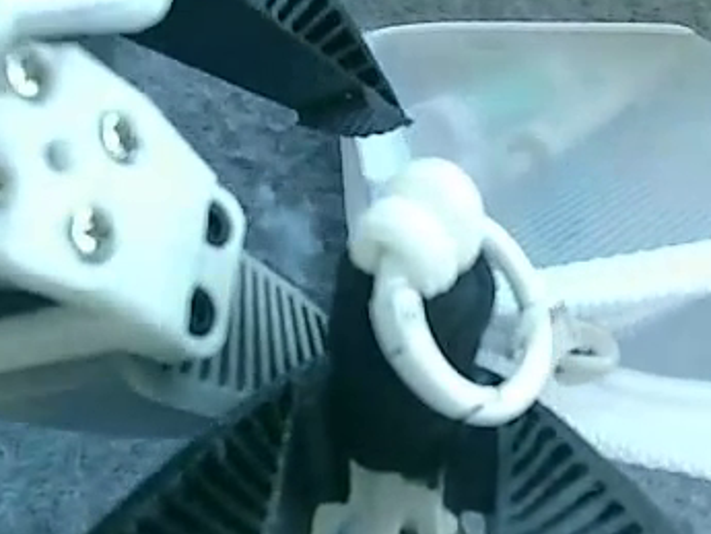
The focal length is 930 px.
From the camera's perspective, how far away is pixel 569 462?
99mm

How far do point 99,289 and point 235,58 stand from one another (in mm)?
49

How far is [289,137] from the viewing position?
299mm

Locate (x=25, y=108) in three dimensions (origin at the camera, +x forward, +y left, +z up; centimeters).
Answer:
(8.8, 3.0, 1.5)

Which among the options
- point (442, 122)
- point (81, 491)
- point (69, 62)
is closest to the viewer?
point (69, 62)

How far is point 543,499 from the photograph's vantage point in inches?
3.74

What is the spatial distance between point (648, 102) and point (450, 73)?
0.226 ft

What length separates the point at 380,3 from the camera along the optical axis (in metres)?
0.337

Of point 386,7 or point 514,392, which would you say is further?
point 386,7

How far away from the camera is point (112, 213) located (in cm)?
9.6

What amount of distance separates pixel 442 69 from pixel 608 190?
0.255 ft

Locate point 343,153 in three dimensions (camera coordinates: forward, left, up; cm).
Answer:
(29.7, 0.4, 3.6)

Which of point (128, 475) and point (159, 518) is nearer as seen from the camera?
point (159, 518)

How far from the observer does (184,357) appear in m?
0.112

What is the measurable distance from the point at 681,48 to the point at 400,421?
28.0 cm

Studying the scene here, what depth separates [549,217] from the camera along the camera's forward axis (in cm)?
27.1

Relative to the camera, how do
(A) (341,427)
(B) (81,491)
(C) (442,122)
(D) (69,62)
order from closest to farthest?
(D) (69,62)
(A) (341,427)
(B) (81,491)
(C) (442,122)

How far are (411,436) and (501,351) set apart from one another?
1.6cm

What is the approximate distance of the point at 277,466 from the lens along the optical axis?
4.08 inches

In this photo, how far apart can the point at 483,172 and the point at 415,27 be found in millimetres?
77

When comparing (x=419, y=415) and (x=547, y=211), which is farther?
(x=547, y=211)

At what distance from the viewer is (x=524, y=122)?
11.57 inches

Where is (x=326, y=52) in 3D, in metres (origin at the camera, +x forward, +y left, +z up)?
(0.131, 0.004, 0.030)
